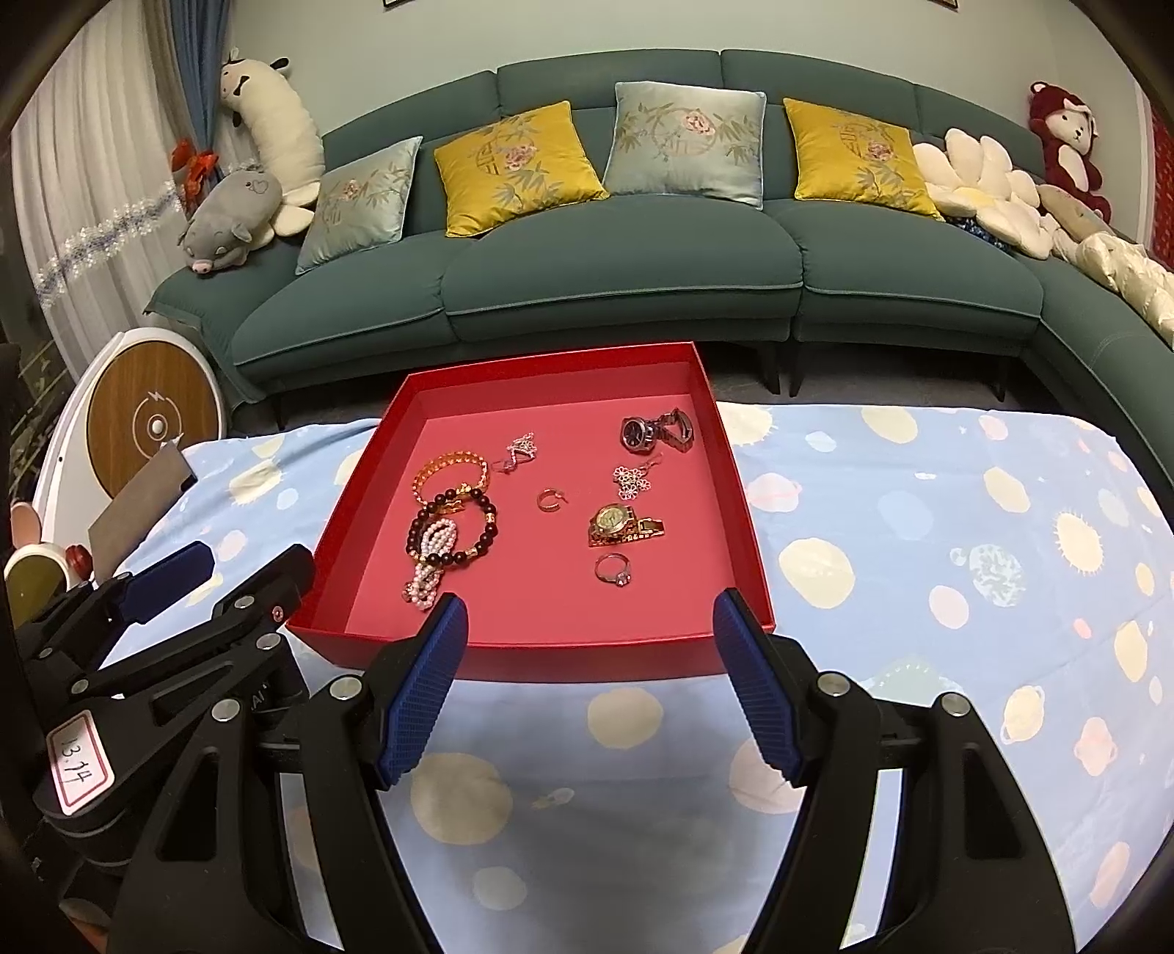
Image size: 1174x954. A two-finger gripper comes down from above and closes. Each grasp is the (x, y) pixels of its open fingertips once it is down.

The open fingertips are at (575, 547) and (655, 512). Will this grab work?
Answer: Yes

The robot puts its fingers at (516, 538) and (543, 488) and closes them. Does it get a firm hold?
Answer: No

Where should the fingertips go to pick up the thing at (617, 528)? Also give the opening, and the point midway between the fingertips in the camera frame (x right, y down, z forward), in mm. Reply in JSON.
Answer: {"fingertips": [[594, 572], [633, 492]], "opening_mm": 64, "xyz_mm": [17, 32, 269]}

